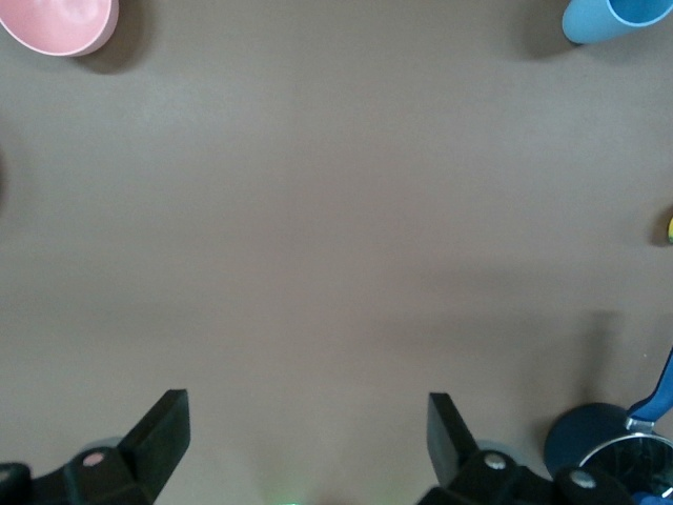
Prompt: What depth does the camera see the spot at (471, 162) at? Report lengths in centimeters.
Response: Estimated at 53.9 centimeters.

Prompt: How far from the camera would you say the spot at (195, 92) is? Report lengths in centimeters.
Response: 52.0 centimeters from the camera.

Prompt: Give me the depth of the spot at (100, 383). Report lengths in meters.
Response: The depth is 0.606 meters.

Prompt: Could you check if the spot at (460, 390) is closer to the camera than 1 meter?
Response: yes

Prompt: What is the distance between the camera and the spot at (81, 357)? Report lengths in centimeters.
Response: I'd estimate 59.7 centimeters.

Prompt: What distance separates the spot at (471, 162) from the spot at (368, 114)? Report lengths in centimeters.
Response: Somewhere around 15.1 centimeters.

